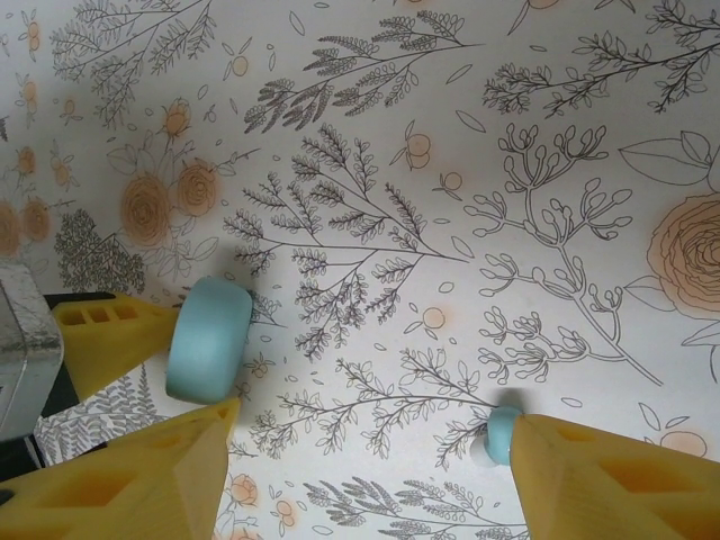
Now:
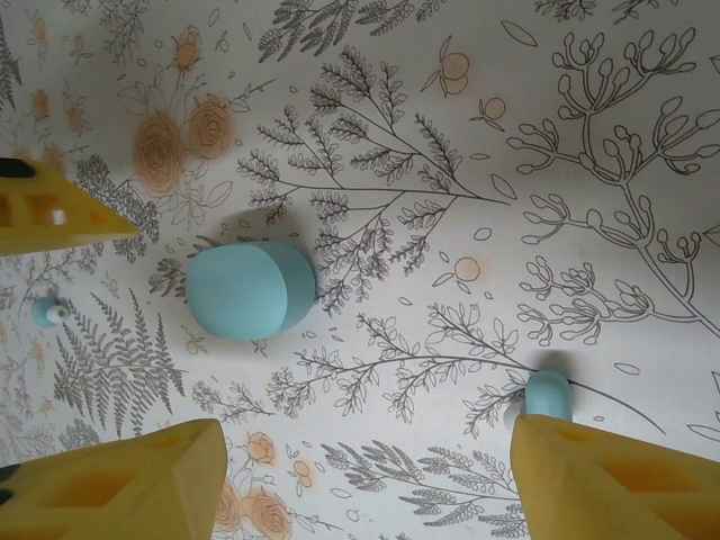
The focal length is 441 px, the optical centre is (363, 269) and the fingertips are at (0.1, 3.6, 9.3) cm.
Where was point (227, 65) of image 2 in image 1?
[215, 134]
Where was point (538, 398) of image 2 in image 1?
[498, 431]
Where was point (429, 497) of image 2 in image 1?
[405, 529]
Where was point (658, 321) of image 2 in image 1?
[594, 360]
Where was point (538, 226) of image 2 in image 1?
[492, 281]
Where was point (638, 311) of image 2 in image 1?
[577, 352]
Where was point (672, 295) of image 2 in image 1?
[603, 338]
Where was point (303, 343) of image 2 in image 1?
[285, 386]
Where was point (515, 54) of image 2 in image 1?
[468, 137]
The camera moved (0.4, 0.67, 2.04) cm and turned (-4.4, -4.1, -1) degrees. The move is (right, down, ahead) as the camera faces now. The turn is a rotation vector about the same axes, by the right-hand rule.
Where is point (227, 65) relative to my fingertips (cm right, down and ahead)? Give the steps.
In image 1: (215, 134)
Lens distortion: small
With the camera's turn undone = (215, 134) rotated by (4.4, 4.1, 1) degrees = (249, 97)
Shift in y = 97 - 65 = 32 px
Pixels from centre = 97 - 269 = -172 px
Depth = (focal length × move down - pixels from centre × move ahead) / shift = (441 × 0.67 - (-172) × 2.04) / 32 = (295.47 - (-350.88)) / 32 = 646.35 / 32 = 20.2 cm
Right of the camera = (x - centre x) × depth / focal length = (227 - 363) × 20.2 / 441 = -6.2 cm
Down from the camera = (y - centre y) × depth / focal length = (65 - 269) × 20.2 / 441 = -9.3 cm
Offset = (right, down, depth) - fingertips = (-6.2, -9.3, 20.2) - (0.1, 3.6, 9.3) = (-6.3, -12.9, 10.9) cm
Between the fingers? no
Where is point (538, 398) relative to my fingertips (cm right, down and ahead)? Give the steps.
In image 1: (498, 431)
Lens distortion: small
With the camera's turn undone = (498, 431) rotated by (4.4, 4.1, 1) degrees = (527, 400)
Shift in x = 527 - 538 = -11 px
Pixels from centre = 527 - 363 = 164 px
Depth = (focal length × move right - pixels from centre × move ahead) / shift = (441 × 0.4 - 164 × 2.04) / (-11) = (176.4 - 334.56) / (-11) = -158.16 / (-11) = 14.4 cm
Right of the camera = (x - centre x) × depth / focal length = (538 - 363) × 14.4 / 441 = 5.7 cm
Down from the camera = (y - centre y) × depth / focal length = (398 - 269) × 14.4 / 441 = 4.2 cm
Offset = (right, down, depth) - fingertips = (5.7, 4.2, 14.4) - (0.1, 3.6, 9.3) = (5.6, 0.6, 5.1) cm
Between the fingers? no
